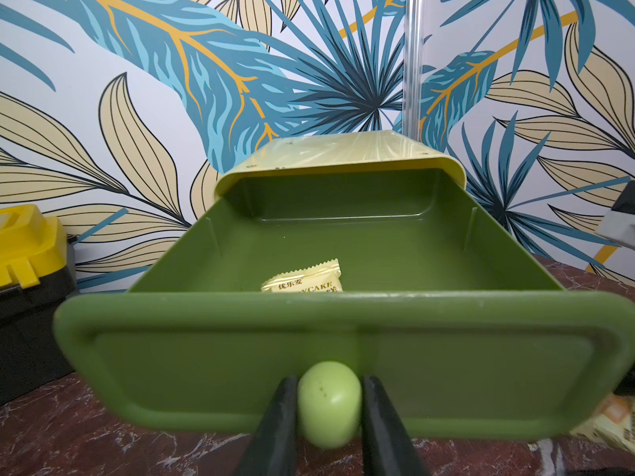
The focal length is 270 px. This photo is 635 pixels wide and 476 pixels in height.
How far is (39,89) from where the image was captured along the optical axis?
1.284ft

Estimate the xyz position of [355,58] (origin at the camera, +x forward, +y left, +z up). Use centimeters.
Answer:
(61.9, -8.9, 39.5)

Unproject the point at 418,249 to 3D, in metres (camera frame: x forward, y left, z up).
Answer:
(0.219, -0.084, -0.009)

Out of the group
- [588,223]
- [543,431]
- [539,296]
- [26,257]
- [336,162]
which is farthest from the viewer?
[588,223]

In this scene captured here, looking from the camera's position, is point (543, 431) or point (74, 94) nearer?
point (543, 431)

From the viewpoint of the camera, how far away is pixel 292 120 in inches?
23.05

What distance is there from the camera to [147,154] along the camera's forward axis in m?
0.473

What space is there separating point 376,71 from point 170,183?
0.534 metres

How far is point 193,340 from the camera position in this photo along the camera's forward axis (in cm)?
9.3

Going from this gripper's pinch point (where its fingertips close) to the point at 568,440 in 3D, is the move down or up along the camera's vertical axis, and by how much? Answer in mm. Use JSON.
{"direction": "down", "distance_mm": 115}

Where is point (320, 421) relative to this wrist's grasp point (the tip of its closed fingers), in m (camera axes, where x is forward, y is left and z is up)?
(-0.016, 0.003, -0.001)

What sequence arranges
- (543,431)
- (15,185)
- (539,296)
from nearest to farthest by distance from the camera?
(539,296) → (543,431) → (15,185)

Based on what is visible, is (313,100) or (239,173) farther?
(313,100)

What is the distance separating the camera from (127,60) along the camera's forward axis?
0.431 meters

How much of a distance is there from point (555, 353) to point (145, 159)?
565 millimetres

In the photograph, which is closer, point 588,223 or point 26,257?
point 26,257

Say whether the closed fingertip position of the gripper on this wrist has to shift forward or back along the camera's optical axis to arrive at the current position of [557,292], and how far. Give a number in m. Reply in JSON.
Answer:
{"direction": "back", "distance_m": 0.018}

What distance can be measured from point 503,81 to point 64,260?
0.767 m

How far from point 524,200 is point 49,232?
0.799 metres

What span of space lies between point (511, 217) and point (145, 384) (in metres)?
0.691

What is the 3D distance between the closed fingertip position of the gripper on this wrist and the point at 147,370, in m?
0.068

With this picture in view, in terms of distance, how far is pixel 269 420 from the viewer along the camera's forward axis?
0.073 m

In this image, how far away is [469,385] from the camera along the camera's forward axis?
0.303 feet

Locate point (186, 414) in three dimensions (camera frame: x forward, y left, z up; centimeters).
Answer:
(11.3, 5.4, -6.8)

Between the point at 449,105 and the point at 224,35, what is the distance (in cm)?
51.4

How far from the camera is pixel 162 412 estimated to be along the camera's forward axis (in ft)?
0.375

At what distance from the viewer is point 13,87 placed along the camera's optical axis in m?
0.380
